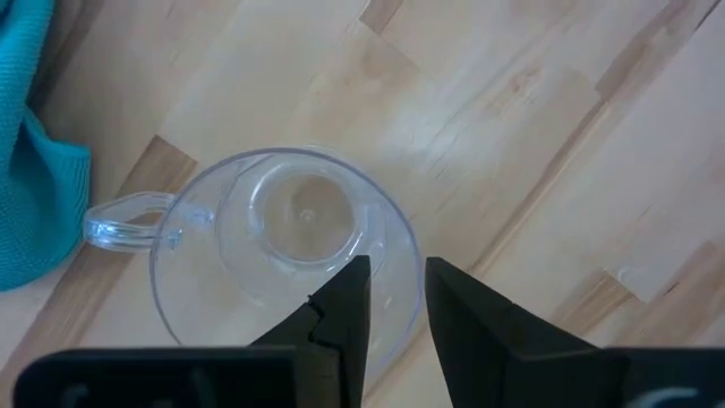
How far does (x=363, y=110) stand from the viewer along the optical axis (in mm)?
173

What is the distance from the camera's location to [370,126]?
17.5 centimetres

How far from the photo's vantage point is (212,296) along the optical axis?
0.183 m

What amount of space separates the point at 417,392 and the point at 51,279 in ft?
0.639

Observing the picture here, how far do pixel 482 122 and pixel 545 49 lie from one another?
0.046m

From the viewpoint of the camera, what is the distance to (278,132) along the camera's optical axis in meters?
0.171

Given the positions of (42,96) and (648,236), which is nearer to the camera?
(42,96)

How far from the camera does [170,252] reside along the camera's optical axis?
0.579 ft

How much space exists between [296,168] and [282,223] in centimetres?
2.8

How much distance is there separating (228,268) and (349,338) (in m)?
0.134

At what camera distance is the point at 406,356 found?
0.200 m

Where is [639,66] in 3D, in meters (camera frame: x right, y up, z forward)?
(0.137, 0.071, 0.182)

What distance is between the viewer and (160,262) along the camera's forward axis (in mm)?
177

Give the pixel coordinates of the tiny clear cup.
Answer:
(283, 221)

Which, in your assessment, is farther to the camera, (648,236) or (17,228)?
(648,236)

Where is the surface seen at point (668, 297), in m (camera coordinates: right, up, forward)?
(0.174, -0.051, 0.209)

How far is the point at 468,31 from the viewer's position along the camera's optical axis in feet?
0.561
